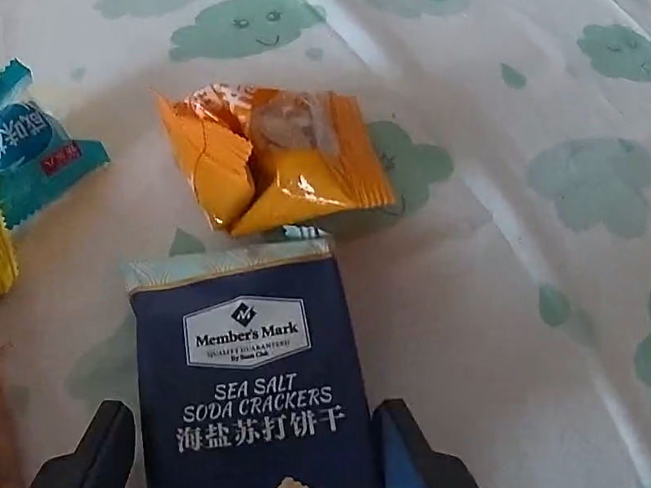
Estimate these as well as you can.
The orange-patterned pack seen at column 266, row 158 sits 12 centimeters from the camera.
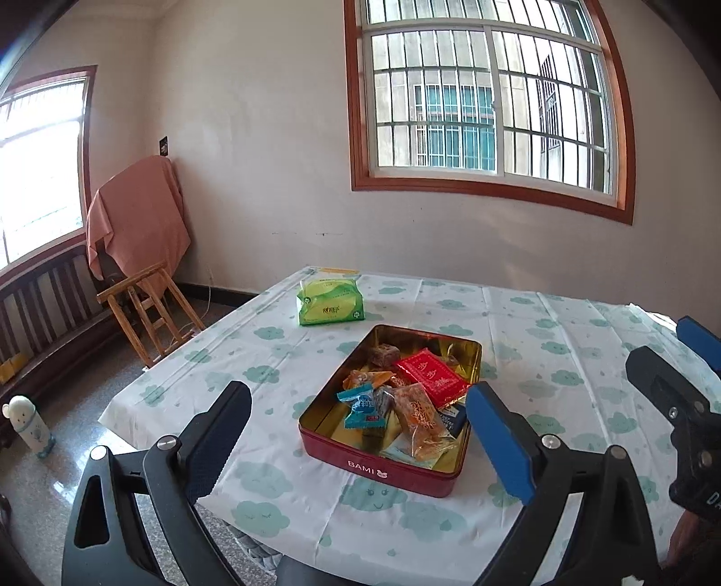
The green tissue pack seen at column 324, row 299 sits 56 centimeters from the camera.
